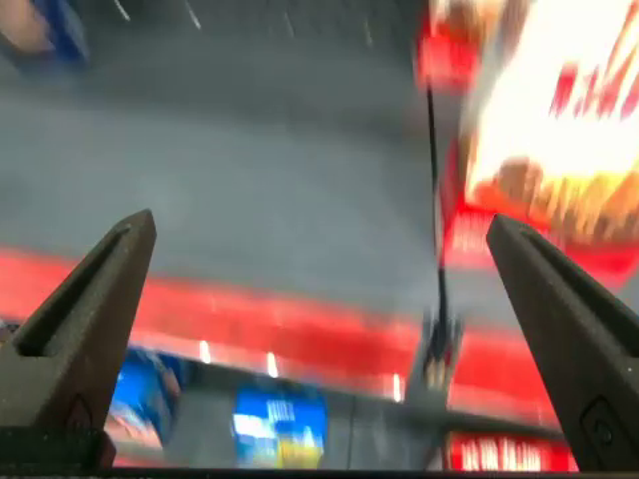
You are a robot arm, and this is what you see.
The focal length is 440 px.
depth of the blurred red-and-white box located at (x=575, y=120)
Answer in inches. 7.0 inches.
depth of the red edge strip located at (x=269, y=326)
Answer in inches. 8.9 inches.
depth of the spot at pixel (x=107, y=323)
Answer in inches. 3.4 inches.
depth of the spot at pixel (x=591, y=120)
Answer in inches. 7.0 inches.
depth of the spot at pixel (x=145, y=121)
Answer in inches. 12.3 inches.
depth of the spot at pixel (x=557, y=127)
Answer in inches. 7.2 inches.
